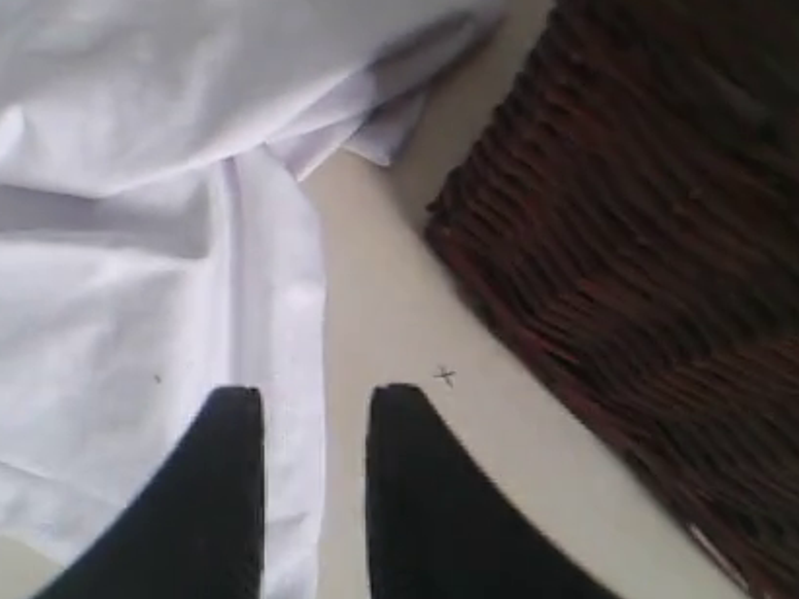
1. With the brown wicker basket at (687, 216) as the reference, is the white T-shirt at (34, 47) to its left or right in the image?
Left
2. Where is the white T-shirt at (34, 47) vertically in the frame compared to the brown wicker basket at (687, 216), up or down?
Up
3. Is the brown wicker basket at (687, 216) a place that the white T-shirt at (34, 47) reaches by moving closer to the camera or farther from the camera?
Closer
